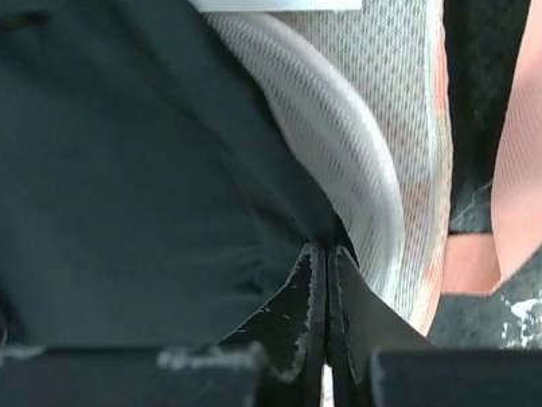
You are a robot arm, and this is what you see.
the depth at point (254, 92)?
16.1 centimeters
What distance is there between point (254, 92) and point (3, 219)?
10.7 centimeters
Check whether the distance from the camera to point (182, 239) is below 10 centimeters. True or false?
false
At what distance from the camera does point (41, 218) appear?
19.5 centimeters
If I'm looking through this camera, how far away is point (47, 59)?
17.1 centimeters
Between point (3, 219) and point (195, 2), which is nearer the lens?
point (195, 2)
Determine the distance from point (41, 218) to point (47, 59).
5.7 centimeters
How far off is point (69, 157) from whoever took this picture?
18.1 centimeters
